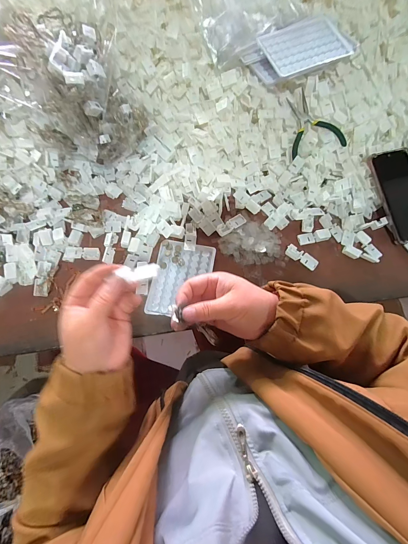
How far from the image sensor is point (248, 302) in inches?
11.34

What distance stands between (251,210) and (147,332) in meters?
0.278

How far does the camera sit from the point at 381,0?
51.0cm

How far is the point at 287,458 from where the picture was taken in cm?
23.5

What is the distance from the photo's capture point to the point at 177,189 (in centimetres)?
47.7

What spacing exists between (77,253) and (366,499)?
1.486 ft

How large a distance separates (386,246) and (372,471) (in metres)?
0.405

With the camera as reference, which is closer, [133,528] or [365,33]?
[133,528]

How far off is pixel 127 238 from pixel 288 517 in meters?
0.390

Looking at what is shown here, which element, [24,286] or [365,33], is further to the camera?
[365,33]

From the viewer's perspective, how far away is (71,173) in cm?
49.1

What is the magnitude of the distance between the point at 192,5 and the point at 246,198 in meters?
0.350

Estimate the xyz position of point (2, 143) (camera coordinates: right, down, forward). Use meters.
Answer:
(-0.348, -0.223, 0.450)

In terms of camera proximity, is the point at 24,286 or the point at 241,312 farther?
the point at 24,286

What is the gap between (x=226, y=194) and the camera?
0.494m

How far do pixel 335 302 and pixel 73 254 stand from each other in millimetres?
401

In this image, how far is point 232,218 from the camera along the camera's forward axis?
0.482 metres

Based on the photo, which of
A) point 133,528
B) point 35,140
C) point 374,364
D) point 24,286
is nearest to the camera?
point 133,528

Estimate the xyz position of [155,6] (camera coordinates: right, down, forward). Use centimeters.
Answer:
(-9.0, -49.5, 48.8)

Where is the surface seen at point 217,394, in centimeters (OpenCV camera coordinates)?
(1.7, 15.8, 34.9)

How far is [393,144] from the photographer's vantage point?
0.508 meters

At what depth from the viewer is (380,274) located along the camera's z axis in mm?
469

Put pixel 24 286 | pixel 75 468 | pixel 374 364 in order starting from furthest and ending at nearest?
pixel 24 286, pixel 374 364, pixel 75 468
